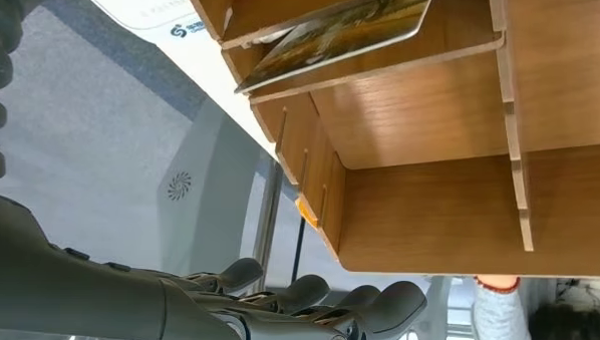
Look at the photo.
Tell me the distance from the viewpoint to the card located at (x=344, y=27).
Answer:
127 millimeters
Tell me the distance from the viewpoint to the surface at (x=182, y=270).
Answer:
1231 millimeters
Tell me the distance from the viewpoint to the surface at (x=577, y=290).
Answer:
844 millimeters
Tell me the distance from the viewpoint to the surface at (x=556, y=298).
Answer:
852 millimeters
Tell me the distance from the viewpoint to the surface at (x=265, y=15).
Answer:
167 millimeters
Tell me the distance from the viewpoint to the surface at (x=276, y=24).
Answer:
161 millimeters
